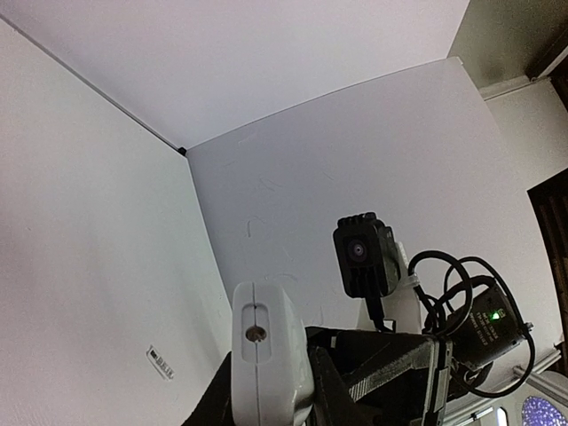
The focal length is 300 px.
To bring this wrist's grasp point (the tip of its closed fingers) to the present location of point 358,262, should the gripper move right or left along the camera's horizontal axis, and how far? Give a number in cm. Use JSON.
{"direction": "right", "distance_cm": 5.5}

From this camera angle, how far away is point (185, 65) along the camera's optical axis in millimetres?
573

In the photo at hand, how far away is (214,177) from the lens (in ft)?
2.906

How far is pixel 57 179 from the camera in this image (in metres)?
0.326

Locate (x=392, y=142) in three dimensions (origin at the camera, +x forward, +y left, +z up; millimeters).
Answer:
(819, -337, 188)

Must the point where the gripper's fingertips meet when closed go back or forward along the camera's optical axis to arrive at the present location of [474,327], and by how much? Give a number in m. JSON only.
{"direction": "forward", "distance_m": 0.093}

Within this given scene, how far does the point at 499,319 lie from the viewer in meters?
0.173

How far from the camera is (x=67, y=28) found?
35.9cm

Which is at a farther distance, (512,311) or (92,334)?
(92,334)

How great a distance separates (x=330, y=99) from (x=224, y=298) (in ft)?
2.125

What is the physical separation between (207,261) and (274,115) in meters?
0.469

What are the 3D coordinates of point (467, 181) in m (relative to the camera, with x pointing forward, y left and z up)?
(0.762, -0.558, 0.076)

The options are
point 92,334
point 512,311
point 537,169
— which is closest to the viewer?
point 512,311

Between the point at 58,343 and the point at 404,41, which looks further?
the point at 404,41

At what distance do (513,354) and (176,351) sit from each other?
93.1cm

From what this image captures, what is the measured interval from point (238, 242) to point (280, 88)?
1.448 feet

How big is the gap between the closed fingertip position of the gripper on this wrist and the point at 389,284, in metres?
0.121

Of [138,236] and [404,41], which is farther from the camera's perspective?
[404,41]

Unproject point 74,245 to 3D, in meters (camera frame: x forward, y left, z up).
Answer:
(0.322, 0.255, -0.048)

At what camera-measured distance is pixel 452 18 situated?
0.634 m

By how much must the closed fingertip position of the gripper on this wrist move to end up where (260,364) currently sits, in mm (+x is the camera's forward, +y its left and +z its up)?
(-29, 3, 16)

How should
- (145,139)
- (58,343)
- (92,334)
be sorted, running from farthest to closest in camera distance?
(145,139), (92,334), (58,343)

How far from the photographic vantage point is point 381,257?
0.183 meters

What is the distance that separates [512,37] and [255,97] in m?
1.267

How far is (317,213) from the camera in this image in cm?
82.4

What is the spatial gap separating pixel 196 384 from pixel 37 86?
0.543 m

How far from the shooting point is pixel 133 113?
2.130ft
